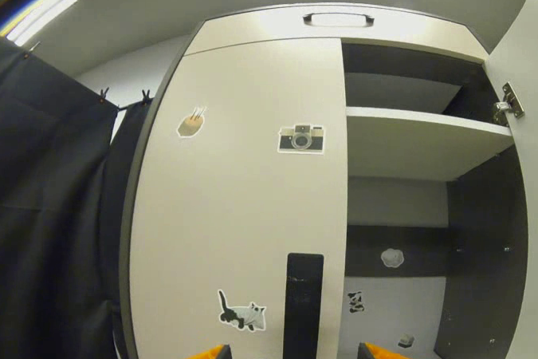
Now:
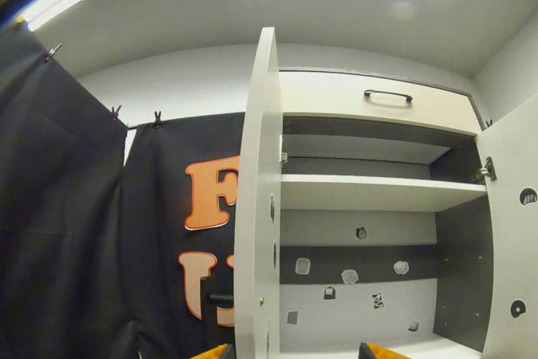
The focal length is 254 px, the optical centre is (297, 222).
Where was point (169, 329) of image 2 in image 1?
hidden
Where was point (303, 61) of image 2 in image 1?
hidden
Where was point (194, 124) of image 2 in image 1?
hidden
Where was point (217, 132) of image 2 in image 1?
hidden
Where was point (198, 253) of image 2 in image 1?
hidden
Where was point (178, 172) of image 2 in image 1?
hidden
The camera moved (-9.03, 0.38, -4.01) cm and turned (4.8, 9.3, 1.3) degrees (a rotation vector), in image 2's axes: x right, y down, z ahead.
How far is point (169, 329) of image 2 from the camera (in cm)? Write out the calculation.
Same point in image 1: hidden, so can't triangulate
Estimated depth ≈ 38.2 cm
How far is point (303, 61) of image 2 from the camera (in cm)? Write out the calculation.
Same point in image 1: hidden, so can't triangulate
Estimated depth ≈ 52.1 cm
